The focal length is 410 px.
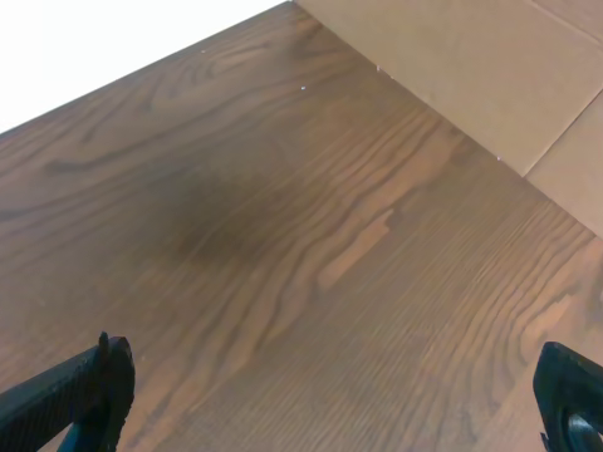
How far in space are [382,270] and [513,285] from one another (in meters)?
0.137

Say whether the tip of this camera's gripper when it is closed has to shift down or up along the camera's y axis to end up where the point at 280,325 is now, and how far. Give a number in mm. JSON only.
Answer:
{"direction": "down", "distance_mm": 54}

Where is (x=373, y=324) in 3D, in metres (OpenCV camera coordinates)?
(0.067, 0.091, 0.371)

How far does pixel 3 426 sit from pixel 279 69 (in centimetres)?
51.5

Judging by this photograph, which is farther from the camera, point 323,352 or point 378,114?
point 378,114

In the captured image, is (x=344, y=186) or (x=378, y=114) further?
(x=378, y=114)

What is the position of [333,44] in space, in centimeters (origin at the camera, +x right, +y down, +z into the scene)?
(4.5, -25.0, 55.7)

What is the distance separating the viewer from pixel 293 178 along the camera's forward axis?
17.47 inches

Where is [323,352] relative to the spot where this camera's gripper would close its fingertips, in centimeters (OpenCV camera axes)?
(1.3, 7.6, 26.2)

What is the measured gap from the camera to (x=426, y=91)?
0.502 m

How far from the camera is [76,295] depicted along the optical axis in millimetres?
369

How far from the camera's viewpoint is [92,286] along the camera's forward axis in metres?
0.373

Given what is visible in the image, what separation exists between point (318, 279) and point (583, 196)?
0.307 metres

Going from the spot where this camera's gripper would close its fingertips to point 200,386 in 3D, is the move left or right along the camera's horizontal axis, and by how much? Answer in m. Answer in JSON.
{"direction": "left", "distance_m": 0.089}

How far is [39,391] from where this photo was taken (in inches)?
2.82

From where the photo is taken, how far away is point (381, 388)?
0.345 meters

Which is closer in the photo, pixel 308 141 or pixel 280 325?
pixel 280 325

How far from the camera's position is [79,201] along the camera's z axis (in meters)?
0.413

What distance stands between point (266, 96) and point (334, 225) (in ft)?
0.634

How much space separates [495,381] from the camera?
353 mm

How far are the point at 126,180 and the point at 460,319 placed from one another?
360 millimetres

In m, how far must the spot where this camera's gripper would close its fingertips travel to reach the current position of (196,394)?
0.277

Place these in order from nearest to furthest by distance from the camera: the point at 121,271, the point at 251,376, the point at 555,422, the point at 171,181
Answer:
the point at 555,422
the point at 251,376
the point at 121,271
the point at 171,181

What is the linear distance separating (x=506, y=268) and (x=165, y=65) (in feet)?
1.515

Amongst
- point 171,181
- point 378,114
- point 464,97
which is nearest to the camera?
point 171,181

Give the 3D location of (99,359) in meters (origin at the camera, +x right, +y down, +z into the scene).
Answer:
(-0.041, 0.027, 0.087)

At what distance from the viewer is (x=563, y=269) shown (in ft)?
1.351
